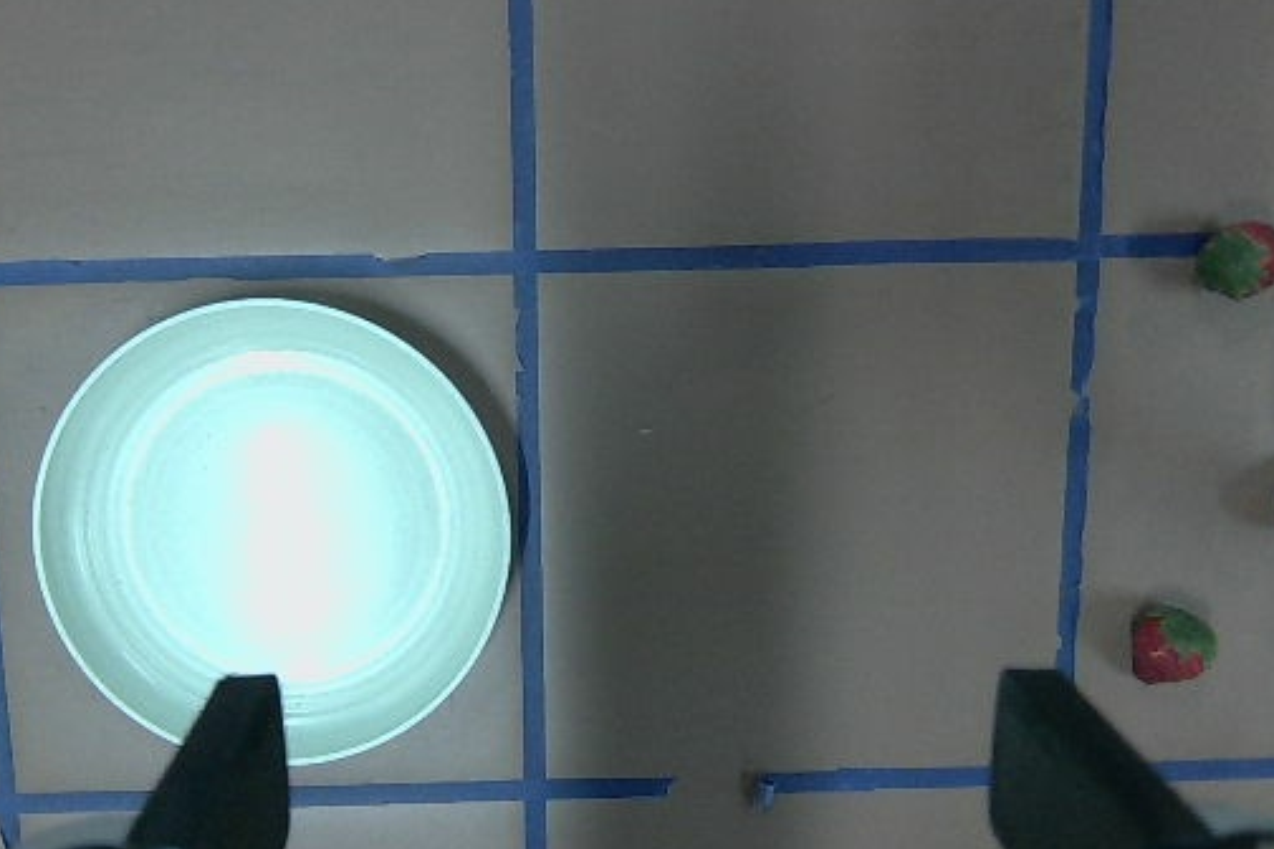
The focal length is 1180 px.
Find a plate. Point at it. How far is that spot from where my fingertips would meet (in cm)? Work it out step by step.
Where the fingertips would meet: pixel (636, 711), depth ≈ 15.9 cm
Plate: pixel (269, 486), depth ≈ 50.0 cm
Forward = object depth - fingertip depth = 50.0 - 15.9 = 34.1 cm
Right of the fingertips ≈ -13.1 cm
Down from the fingertips ≈ -1.2 cm
Distance = sqrt(forward^2 + right^2 + down^2) = sqrt(34.1^2 + (-13.1)^2 + (-1.2)^2) = 36.5 cm
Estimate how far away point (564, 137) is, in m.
0.49
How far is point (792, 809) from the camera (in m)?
0.54
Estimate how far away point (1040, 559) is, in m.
0.52
